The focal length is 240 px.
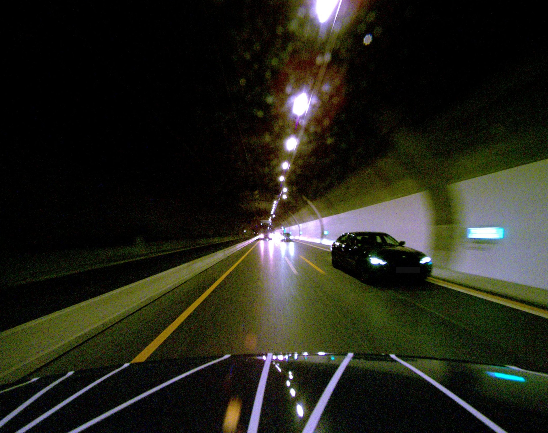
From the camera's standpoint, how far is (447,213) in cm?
882

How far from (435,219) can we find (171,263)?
13201 millimetres

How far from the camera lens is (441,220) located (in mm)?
9189

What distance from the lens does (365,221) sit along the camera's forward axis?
1627 centimetres

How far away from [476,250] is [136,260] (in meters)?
17.3

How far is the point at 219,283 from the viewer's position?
7.76 m

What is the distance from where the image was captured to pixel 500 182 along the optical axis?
666cm

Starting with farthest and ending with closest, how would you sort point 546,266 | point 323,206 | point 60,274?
point 323,206 → point 60,274 → point 546,266

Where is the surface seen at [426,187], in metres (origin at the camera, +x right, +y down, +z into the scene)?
(6.00, -1.11, 9.57)

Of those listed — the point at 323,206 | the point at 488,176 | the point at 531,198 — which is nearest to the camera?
the point at 531,198

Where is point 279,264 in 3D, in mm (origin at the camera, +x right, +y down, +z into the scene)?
(305, 2441, 12008)

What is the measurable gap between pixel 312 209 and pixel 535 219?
80.3 ft

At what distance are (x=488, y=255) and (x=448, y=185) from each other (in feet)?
8.65

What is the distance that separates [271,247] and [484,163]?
19.1 meters

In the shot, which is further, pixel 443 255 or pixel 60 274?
pixel 60 274

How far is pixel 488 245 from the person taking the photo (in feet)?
23.2

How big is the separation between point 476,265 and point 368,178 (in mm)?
7019

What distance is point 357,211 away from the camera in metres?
17.2

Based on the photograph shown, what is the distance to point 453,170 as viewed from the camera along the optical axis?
315 inches

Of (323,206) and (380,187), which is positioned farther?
(323,206)

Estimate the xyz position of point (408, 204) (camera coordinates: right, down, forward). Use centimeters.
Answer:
(616, -51, 1110)

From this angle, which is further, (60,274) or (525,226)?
(60,274)

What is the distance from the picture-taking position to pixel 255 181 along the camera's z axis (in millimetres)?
30556
